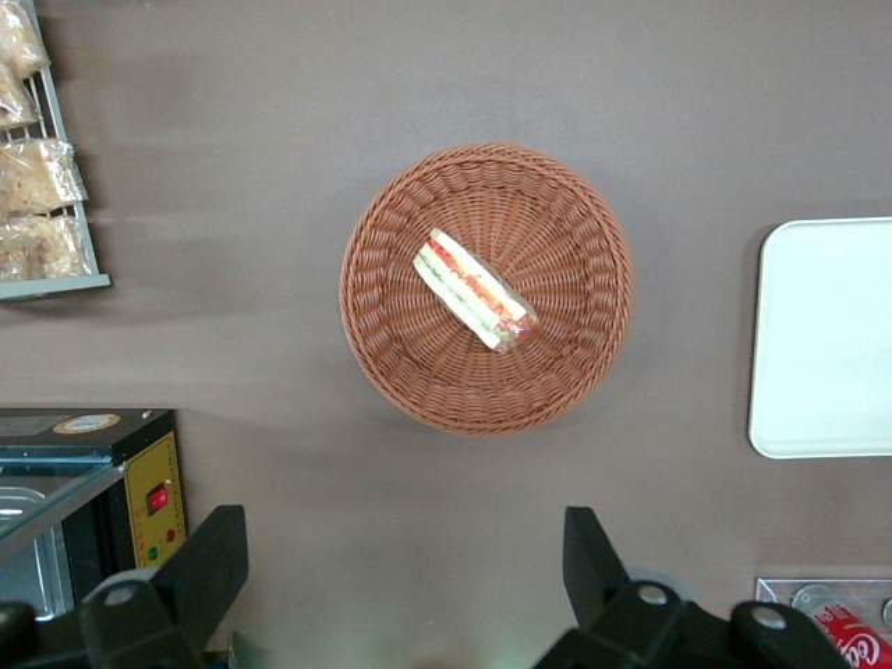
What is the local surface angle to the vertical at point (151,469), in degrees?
Approximately 0°
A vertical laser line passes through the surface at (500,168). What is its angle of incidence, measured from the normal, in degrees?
Approximately 62°
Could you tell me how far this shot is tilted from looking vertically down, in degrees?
Approximately 11°
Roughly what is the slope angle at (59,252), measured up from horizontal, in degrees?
Approximately 11°
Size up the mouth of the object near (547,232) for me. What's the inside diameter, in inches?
Approximately 10.8 in
